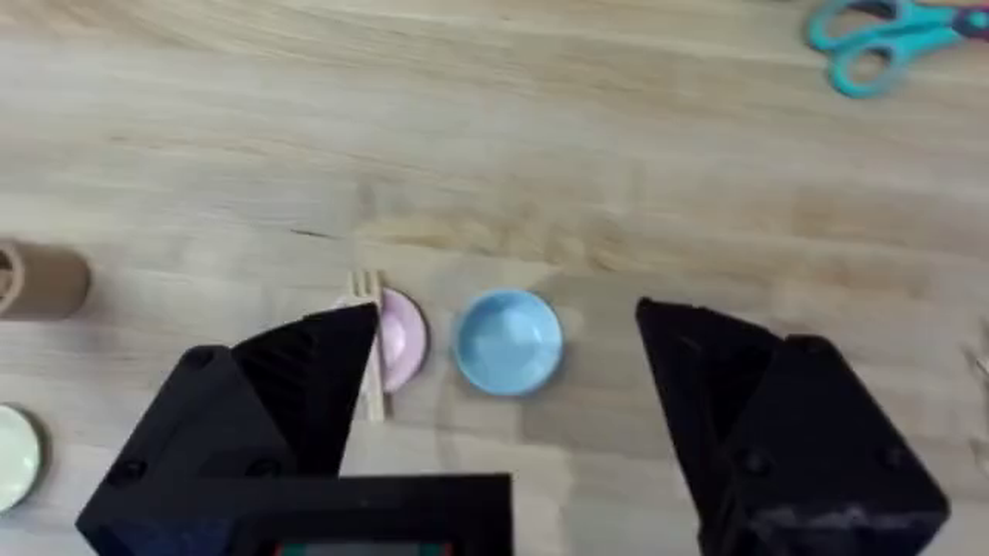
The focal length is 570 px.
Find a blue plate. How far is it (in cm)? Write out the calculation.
Position in the image: (510, 332)
Endpoints: (455, 342), (563, 342)
Apparent span = 563 - 455 = 108 px
True span: about 7.9 cm
Depth = focal length * true span / apparent span = 570 * 7.9 / 108 = 41.7 cm
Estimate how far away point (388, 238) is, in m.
0.43
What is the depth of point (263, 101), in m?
0.45
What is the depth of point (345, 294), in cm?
43.2
